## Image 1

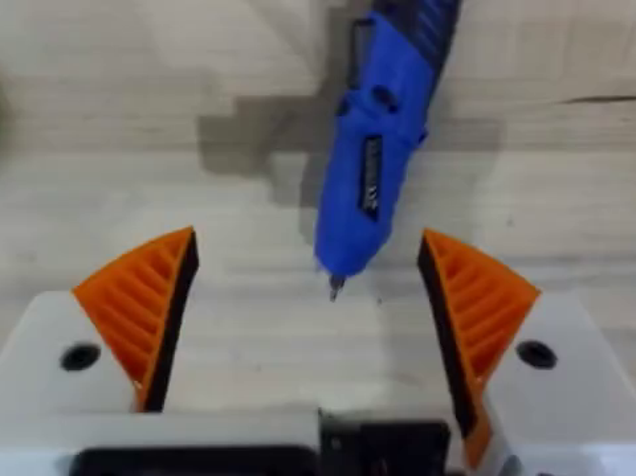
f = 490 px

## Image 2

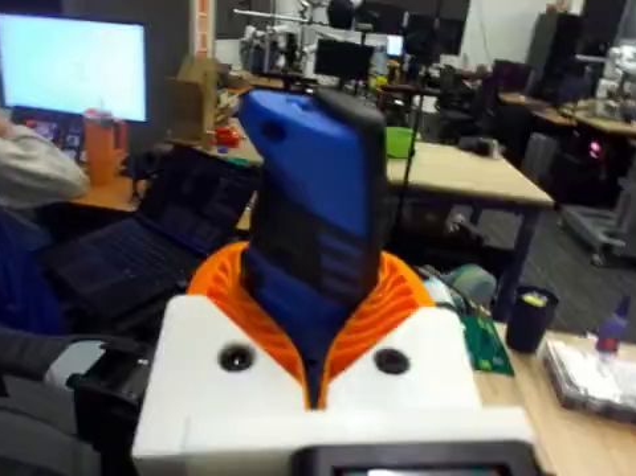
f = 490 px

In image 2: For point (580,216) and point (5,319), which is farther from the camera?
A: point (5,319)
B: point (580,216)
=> B
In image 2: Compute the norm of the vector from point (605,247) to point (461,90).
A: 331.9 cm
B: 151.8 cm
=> A
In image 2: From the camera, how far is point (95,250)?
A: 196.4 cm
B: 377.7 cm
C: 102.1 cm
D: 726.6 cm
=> C
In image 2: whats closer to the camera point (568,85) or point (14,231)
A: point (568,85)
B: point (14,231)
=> B
